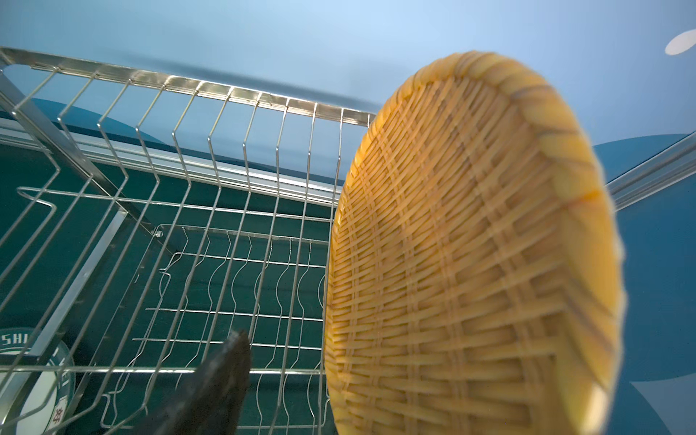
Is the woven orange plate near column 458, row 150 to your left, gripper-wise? Nope
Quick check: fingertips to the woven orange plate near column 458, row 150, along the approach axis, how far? Estimated 1.6 inches.
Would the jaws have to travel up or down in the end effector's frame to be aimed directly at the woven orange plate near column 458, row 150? Shift up.
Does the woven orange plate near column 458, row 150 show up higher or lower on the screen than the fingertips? In the image, the woven orange plate near column 458, row 150 appears higher than the fingertips.
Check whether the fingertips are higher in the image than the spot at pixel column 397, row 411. Yep.
